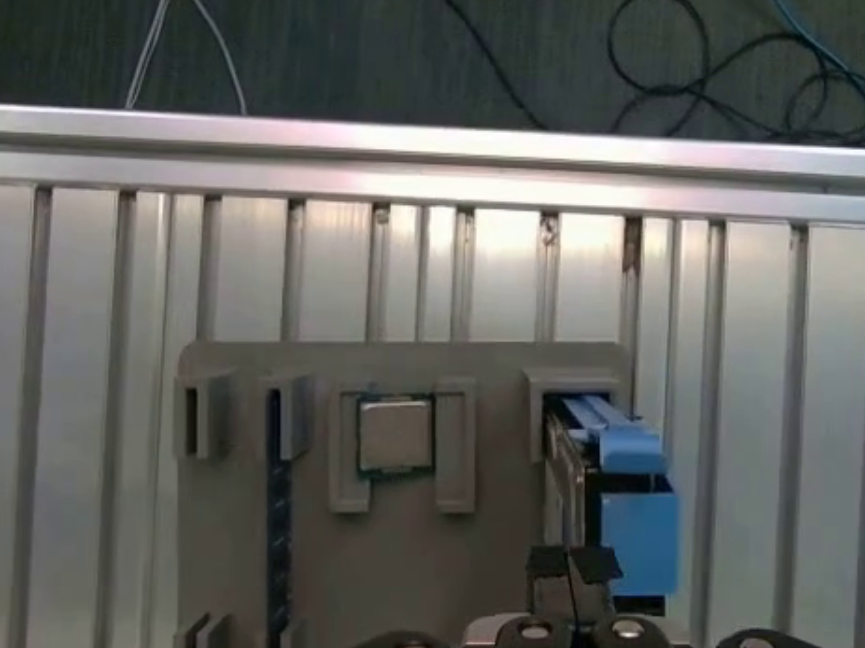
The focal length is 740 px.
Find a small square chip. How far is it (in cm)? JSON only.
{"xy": [397, 436], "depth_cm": 33.1}
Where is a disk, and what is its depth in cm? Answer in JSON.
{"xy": [604, 465], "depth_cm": 19.7}
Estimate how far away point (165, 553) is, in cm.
34.4
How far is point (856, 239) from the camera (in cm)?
35.7
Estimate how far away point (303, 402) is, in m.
0.335
